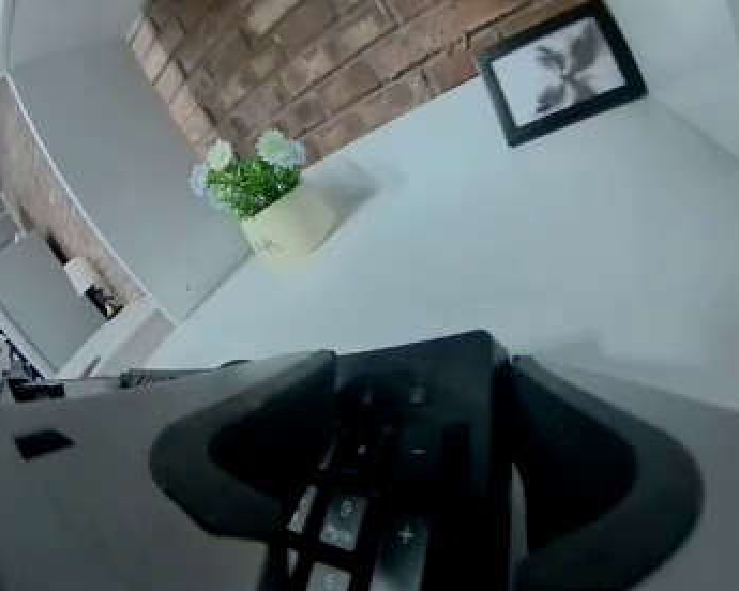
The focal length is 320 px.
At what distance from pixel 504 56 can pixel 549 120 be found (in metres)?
0.087

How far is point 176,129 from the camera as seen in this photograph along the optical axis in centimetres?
53.5

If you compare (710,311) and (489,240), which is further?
(489,240)

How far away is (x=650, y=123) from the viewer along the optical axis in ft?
0.594

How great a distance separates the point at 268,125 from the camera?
1.762 feet

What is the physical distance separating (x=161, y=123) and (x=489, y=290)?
64.2 centimetres

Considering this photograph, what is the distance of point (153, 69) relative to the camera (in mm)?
542

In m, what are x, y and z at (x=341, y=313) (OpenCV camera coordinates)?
(-0.023, 0.015, 0.280)

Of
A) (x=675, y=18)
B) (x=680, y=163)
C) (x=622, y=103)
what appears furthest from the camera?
(x=622, y=103)

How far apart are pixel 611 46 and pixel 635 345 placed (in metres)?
0.296

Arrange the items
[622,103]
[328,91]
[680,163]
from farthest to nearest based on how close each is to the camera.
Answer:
[328,91], [622,103], [680,163]

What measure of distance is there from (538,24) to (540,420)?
0.359m

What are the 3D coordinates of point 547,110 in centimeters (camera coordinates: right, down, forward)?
(17.9, -18.1, 25.7)

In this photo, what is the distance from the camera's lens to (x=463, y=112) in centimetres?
33.0

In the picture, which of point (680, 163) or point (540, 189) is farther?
point (540, 189)

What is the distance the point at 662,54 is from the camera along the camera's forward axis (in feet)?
0.449

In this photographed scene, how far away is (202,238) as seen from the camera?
570mm

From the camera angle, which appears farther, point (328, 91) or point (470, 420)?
point (328, 91)

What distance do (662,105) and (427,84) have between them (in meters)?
0.310

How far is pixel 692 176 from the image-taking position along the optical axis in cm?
13.3

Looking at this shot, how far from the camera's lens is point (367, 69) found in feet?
1.307

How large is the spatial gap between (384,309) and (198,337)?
316mm

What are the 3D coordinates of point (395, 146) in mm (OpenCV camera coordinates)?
(31, -198, 402)
